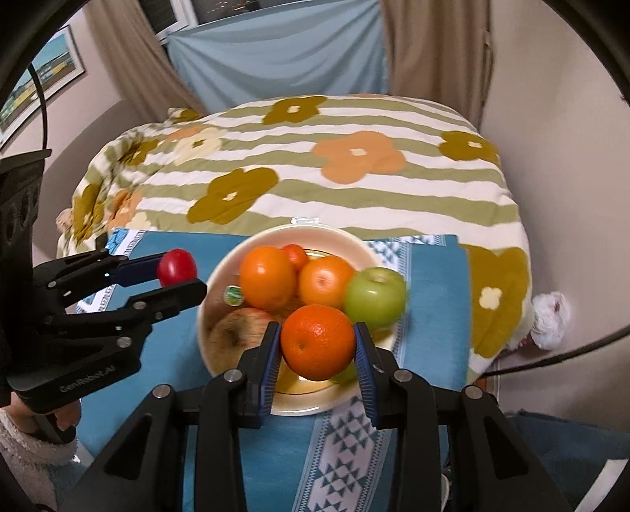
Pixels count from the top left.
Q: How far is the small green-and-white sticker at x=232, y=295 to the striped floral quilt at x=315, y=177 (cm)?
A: 50.8 cm.
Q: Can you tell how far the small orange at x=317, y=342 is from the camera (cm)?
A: 9.9 cm.
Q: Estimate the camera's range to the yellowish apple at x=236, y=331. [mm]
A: 184 mm.
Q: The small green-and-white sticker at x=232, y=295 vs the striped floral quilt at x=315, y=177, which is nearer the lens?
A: The small green-and-white sticker.
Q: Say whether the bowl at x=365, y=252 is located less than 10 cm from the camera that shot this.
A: No.
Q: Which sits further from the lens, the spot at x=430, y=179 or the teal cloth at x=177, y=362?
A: The spot at x=430, y=179.
